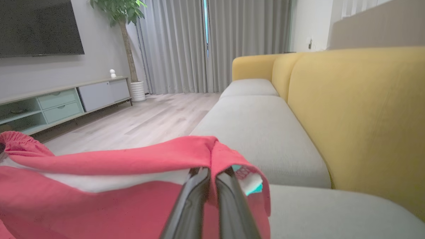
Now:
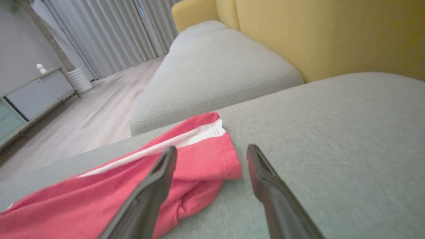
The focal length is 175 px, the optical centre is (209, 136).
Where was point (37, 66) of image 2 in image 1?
[110, 70]
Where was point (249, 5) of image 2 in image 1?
[301, 89]
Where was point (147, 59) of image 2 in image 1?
[197, 91]
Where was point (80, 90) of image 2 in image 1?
[134, 99]
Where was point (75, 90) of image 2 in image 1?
[130, 98]
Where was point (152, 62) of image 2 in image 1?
[200, 95]
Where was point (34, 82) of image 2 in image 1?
[104, 83]
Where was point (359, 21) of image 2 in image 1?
[388, 155]
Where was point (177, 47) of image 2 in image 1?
[228, 100]
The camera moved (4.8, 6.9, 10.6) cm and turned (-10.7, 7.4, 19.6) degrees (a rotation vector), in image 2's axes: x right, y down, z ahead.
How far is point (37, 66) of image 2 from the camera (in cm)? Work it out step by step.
Same point in image 1: (110, 70)
Lens distortion: too large to triangulate
Depth by eye ≈ 228.4 cm
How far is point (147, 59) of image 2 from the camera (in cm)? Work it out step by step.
Same point in image 1: (197, 91)
Lens distortion: small
Without the rotation = (197, 91) rotated by (10.7, -7.4, -19.6) degrees = (151, 65)
Shift in y = 65 − 59 = 6 px, too small to triangulate
Depth by eye ≈ 328.9 cm
